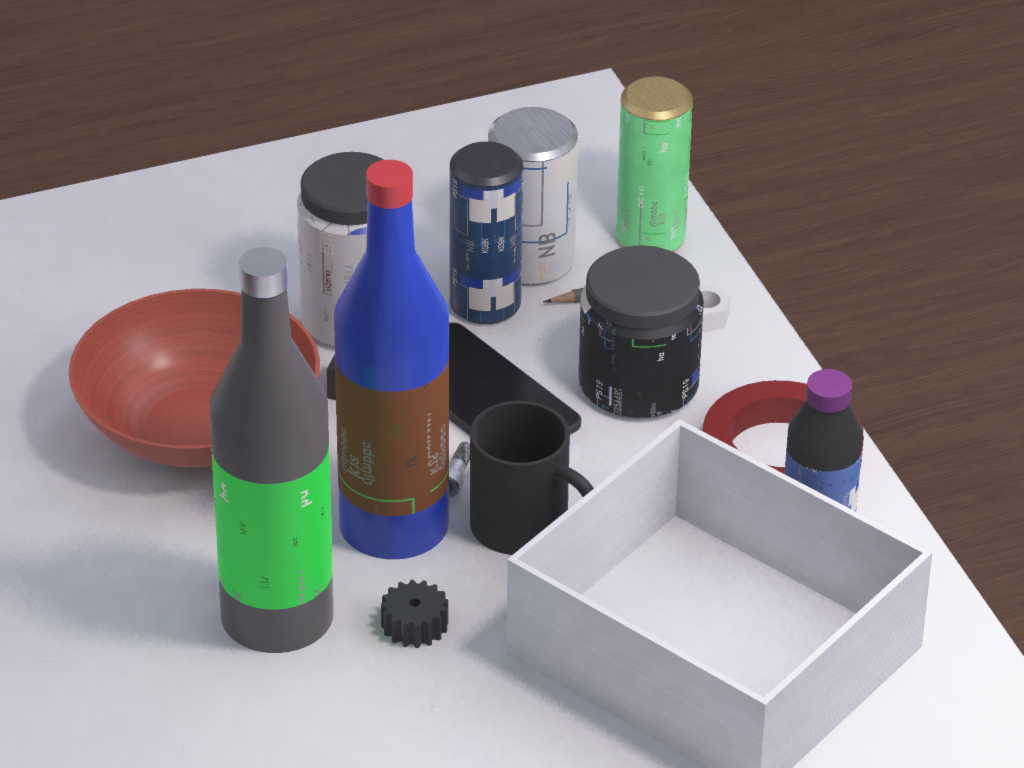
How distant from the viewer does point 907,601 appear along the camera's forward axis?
2.48 m

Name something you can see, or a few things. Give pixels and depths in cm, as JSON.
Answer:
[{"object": "bolt", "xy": [458, 467], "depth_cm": 264.2}, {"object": "jar", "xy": [640, 332], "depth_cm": 265.2}]

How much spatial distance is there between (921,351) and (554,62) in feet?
2.20

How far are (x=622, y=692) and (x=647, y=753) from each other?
43 millimetres

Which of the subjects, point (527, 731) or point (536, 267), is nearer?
point (527, 731)

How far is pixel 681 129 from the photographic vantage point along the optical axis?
109.42 inches

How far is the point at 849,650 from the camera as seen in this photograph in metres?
2.43

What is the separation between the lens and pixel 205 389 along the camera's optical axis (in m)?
2.72

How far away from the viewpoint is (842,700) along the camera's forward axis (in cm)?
245.9

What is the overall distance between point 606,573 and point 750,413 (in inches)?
7.47

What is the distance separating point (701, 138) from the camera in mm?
4409

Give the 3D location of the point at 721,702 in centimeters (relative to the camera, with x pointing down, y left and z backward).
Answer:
(20.2, -13.3, -239.2)

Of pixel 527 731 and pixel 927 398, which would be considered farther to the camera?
pixel 927 398

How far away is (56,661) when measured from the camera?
250.9cm

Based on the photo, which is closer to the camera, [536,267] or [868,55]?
[536,267]

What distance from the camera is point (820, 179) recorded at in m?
4.35

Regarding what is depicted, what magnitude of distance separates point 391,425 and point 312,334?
0.27 meters

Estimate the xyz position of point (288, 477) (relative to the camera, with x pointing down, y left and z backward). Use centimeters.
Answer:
(6.0, 14.3, -242.1)
